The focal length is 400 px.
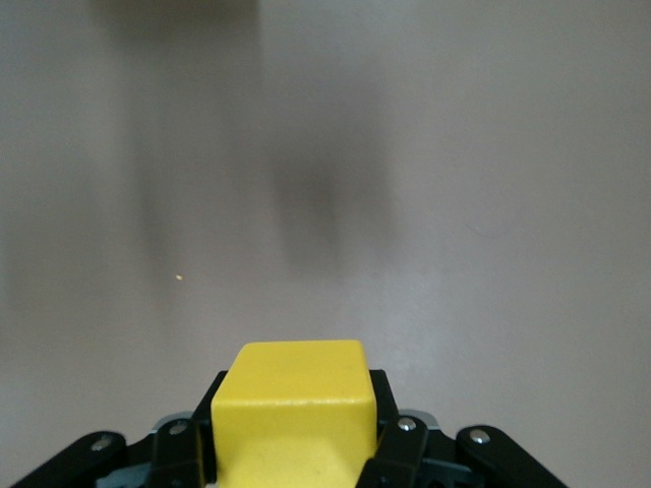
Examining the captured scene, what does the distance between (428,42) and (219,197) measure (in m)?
0.248

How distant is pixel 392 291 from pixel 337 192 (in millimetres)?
109

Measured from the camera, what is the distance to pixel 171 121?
392mm

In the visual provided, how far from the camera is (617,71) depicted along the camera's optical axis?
34.8cm

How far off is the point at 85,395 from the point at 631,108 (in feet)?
1.981

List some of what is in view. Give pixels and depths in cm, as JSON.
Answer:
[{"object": "block", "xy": [296, 408], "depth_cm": 11.6}]

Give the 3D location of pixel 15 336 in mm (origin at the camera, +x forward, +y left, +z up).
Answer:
(420, 337, -98)

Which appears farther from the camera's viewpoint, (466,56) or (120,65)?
(120,65)

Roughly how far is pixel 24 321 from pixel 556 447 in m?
0.557

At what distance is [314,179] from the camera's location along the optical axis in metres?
0.381

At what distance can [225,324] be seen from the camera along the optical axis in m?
0.397

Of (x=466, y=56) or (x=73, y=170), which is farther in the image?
(x=73, y=170)

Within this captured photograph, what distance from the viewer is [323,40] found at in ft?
1.225

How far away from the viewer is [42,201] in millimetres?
409

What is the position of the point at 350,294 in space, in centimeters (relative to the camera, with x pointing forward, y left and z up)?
(38.4, -2.2, -4.7)

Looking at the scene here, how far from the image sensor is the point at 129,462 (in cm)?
10.7

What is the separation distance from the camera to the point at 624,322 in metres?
0.358
